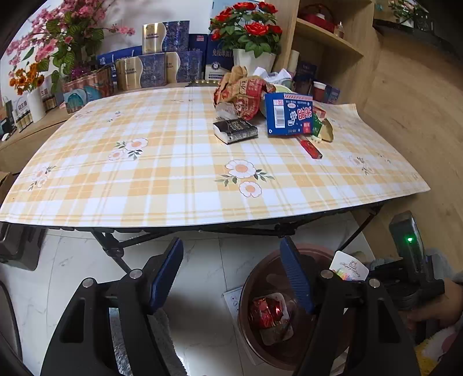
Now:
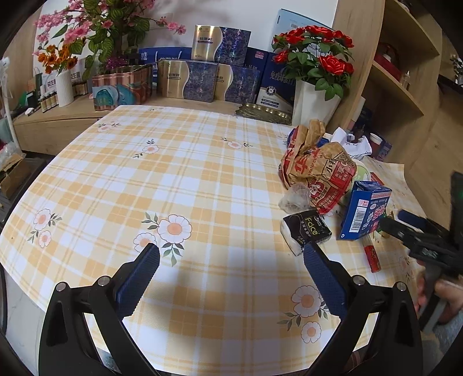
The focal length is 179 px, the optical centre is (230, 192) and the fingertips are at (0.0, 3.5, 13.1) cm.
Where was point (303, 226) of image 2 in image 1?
[230, 126]
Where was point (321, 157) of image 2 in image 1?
[237, 83]
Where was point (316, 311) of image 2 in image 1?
[251, 175]
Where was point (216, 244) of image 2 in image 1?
[165, 145]
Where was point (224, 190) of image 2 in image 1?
[171, 122]
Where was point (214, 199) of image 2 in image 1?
[164, 127]
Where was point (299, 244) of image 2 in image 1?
[227, 133]
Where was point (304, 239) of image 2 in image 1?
[230, 131]
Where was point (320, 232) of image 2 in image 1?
[246, 127]
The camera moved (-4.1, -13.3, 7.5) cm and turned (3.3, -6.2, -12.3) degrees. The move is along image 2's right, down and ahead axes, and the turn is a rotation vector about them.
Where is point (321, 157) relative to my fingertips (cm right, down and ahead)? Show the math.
Same point in image 1: (237, 83)
Lens distortion: too large to triangulate
Depth by eye ≈ 23.3 cm
Right of the camera ≈ 13.2 cm
Down from the camera ≈ -5.1 cm
From the fingertips = (right, down, depth) − fingertips = (13.2, -5.1, 23.3) − (0.0, 3.5, 13.1) = (13.2, -8.6, 10.2) cm
Between the fingers? no
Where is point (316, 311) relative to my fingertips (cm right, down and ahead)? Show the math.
Same point in image 1: (251, 175)
Lens distortion: too large to triangulate
Depth by eye ≈ 14.9 cm
Right of the camera ≈ 9.5 cm
Down from the camera ≈ 13.2 cm
From the fingertips = (right, down, depth) − fingertips = (9.5, 13.2, 14.9) − (0.0, 3.5, 13.1) = (9.5, 9.7, 1.8) cm
Between the fingers? no
